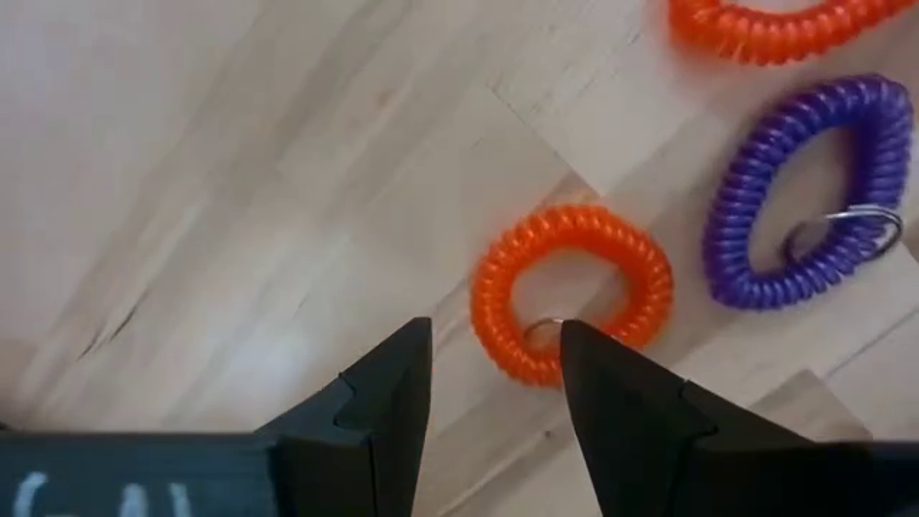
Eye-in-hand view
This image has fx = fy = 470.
the orange keychain at <575, 226> position wrt fingertips (metres): right: 0.019 / up: 0.023 / forward: 0.022
